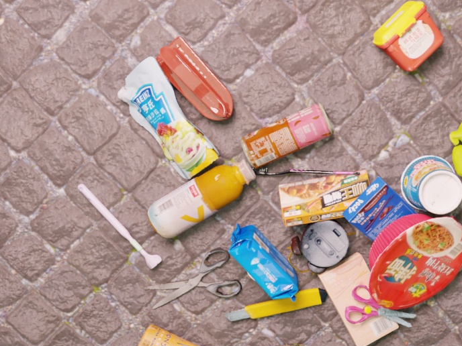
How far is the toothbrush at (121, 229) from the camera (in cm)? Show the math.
Edge pixels: (77, 185), (157, 264)
Real size across the view ≈ 19.6 cm
Size in the image = √((157 − 77)² + (264 − 185)²) = 112 px
Focal length ≈ 620 px
Depth = focal length × real size / size in the image = 620 × 19.6 / 112 = 108.5 cm
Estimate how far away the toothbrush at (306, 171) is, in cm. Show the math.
Edge pixels: (254, 171), (359, 171)
Real size across the view ≈ 17.8 cm
Size in the image = 359 − 254 = 105 px
Depth = focal length × real size / size in the image = 620 × 17.8 / 105 = 105.1 cm
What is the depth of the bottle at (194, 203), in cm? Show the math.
Edge pixels: (152, 226), (250, 167)
Real size across the view ≈ 19.3 cm
Size in the image = √((250 − 152)² + (226 − 167)²) = 114 px
Depth = focal length × real size / size in the image = 620 × 19.3 / 114 = 105.0 cm
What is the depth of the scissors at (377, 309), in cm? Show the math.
Edge pixels: (352, 295), (411, 324)
Real size across the view ≈ 11.7 cm
Size in the image = √((411 − 352)² + (324 − 295)²) = 66 px
Depth = focal length × real size / size in the image = 620 × 11.7 / 66 = 109.9 cm
